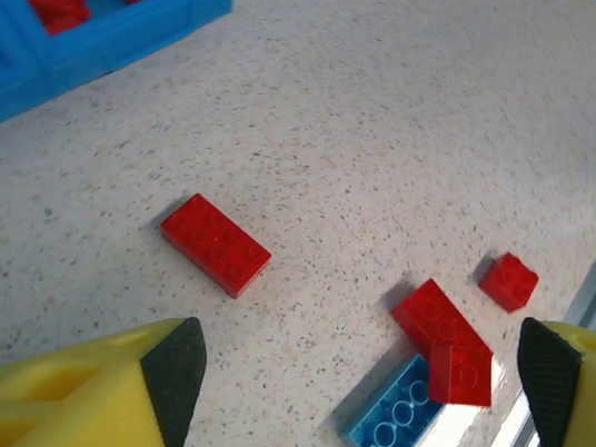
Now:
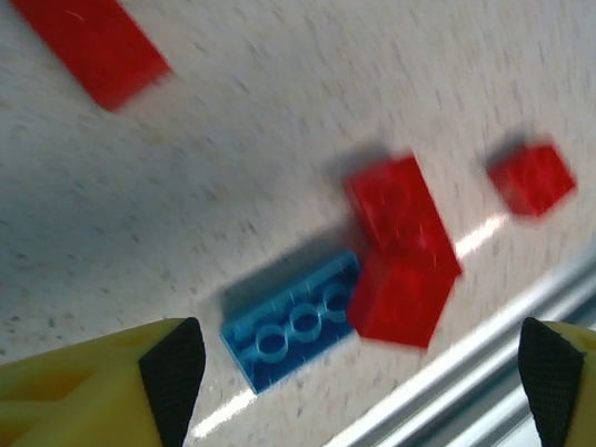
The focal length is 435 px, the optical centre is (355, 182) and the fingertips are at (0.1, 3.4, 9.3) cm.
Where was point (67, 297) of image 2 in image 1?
[224, 444]
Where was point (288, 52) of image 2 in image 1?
[334, 237]
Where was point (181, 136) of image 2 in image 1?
[281, 305]
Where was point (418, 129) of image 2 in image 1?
[427, 268]
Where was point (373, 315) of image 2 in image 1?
[449, 386]
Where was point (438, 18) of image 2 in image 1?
[415, 198]
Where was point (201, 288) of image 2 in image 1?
[317, 414]
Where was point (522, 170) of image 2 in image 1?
[501, 276]
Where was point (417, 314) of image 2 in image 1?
[476, 379]
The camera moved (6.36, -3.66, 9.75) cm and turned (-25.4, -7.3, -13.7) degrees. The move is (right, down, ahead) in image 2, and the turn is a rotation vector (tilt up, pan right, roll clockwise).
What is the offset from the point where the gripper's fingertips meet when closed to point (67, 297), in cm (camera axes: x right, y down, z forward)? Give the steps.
In image 1: (224, 444)
Lens distortion: small
Corrected for the turn = (224, 444) rotated by (25.4, 7.3, 13.7) degrees = (267, 197)
Shift in x = 267 − 67 = 200 px
Pixels from centre = 267 − 355 = -88 px
Depth = (focal length × move right − pixels from centre × move ahead) / shift = (435 × 6.36 − (-88) × 9.75) / 200 = (2766.6 − (-858)) / 200 = 3624.6 / 200 = 18.1 cm
Right of the camera ≈ -12.2 cm
Down from the camera ≈ 4.8 cm
Offset = (right, down, depth) − fingertips = (-12.2, 4.8, 18.1) − (0.1, 3.4, 9.3) = (-12.3, 1.4, 8.8) cm
Between the fingers? no
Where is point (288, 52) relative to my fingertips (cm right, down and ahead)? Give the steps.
In image 1: (334, 237)
Lens distortion: small
Corrected for the turn = (334, 237) rotated by (25.4, 7.3, 13.7) degrees = (401, 41)
Shift in x = 401 − 288 = 113 px
Pixels from centre = 401 − 355 = 46 px
Depth = (focal length × move right − pixels from centre × move ahead) / shift = (435 × 6.36 − 46 × 9.75) / 113 = (2766.6 − 448.5) / 113 = 2318.1 / 113 = 20.5 cm
Right of the camera = (x − centre x) × depth / focal length = (288 − 355) × 20.5 / 435 = -3.2 cm
Down from the camera = (y − centre y) × depth / focal length = (52 − 182) × 20.5 / 435 = -6.1 cm
Offset = (right, down, depth) − fingertips = (-3.2, -6.1, 20.5) − (0.1, 3.4, 9.3) = (-3.3, -9.5, 11.2) cm
Between the fingers? no
